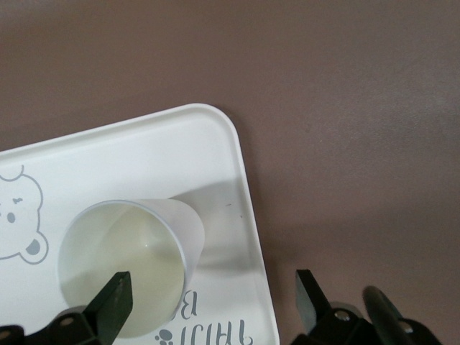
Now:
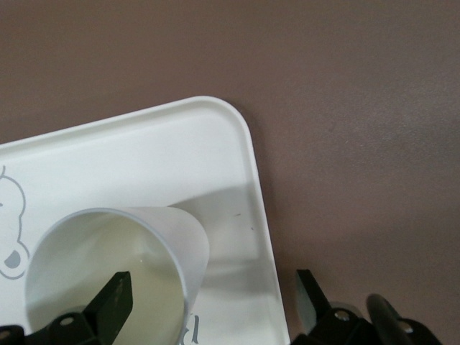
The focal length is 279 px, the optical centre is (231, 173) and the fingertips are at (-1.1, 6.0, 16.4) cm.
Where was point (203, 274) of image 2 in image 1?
[199, 254]
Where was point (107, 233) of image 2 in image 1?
[118, 221]
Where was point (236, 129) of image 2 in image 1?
[226, 131]
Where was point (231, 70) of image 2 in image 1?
[220, 79]
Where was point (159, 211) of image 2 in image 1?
[162, 202]
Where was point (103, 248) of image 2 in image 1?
[115, 235]
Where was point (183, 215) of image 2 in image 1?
[182, 206]
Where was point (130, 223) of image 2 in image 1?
[137, 213]
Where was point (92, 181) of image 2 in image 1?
[102, 177]
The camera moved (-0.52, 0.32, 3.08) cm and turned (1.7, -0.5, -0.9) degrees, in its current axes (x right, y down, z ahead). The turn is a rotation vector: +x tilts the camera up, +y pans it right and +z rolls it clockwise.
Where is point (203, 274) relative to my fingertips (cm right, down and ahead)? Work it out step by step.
Same point in image 1: (199, 254)
Lens distortion: small, but the parallax is too slight for a reliable depth
Depth ≈ 17.2 cm
Right of the camera = (x − centre x) × depth / focal length = (203 − 231) × 17.2 / 279 = -1.7 cm
Down from the camera = (y − centre y) × depth / focal length = (274 − 173) × 17.2 / 279 = 6.2 cm
From the fingertips = (right, down, depth) − fingertips = (-1.7, 6.2, 17.2) − (-1.1, 6.0, 16.4) = (-0.6, 0.2, 0.8) cm
Would closing now pinch that exact spot? maybe
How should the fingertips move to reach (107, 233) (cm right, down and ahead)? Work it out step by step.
Same point in image 1: (118, 221)
Lens distortion: small, but the parallax is too slight for a reliable depth
Depth ≈ 16.9 cm
Right of the camera = (x − centre x) × depth / focal length = (107 − 231) × 16.9 / 279 = -7.5 cm
Down from the camera = (y − centre y) × depth / focal length = (233 − 173) × 16.9 / 279 = 3.6 cm
From the fingertips = (right, down, depth) − fingertips = (-7.5, 3.6, 16.9) − (-1.1, 6.0, 16.4) = (-6.4, -2.4, 0.5) cm
Would closing now pinch that exact spot? no
